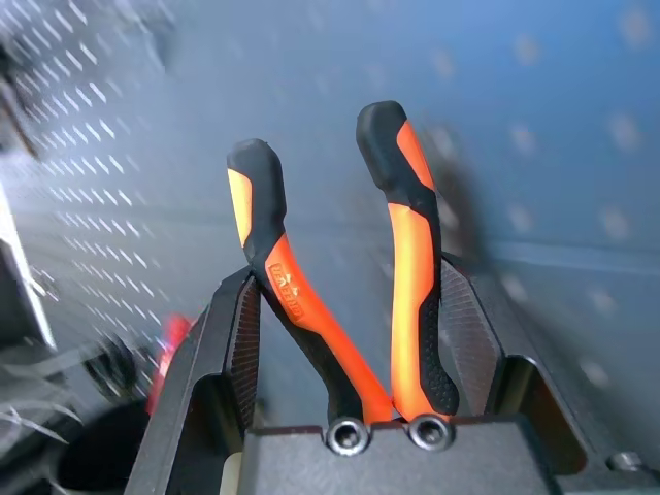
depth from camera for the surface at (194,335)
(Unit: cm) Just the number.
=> 10
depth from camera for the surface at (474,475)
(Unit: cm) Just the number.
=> 6
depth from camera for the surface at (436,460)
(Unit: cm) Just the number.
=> 6
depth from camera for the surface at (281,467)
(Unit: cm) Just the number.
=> 7
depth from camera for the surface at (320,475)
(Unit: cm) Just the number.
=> 6
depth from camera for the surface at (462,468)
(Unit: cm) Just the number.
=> 6
